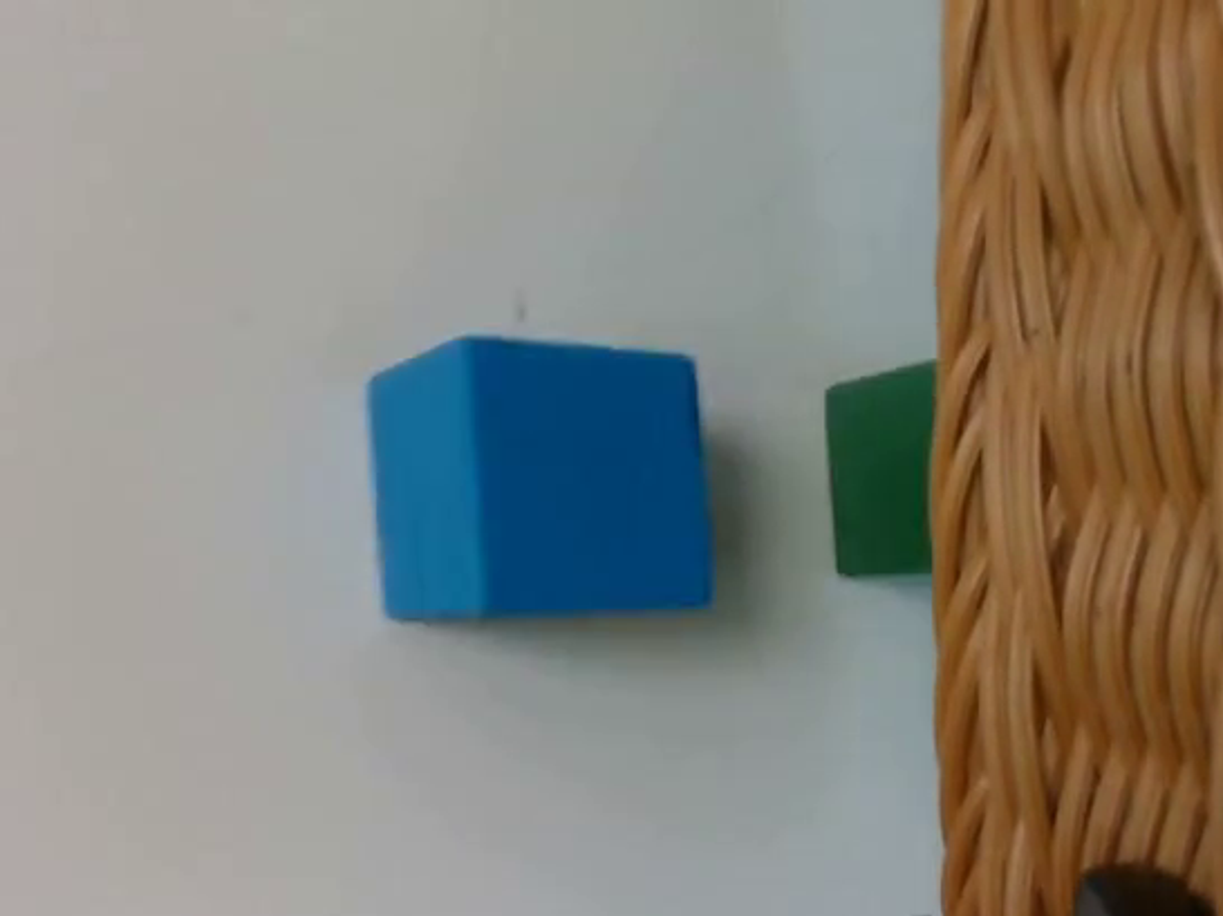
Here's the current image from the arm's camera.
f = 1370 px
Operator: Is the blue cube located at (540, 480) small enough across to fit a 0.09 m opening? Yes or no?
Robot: Yes.
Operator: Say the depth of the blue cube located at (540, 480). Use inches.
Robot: 10.3 in.
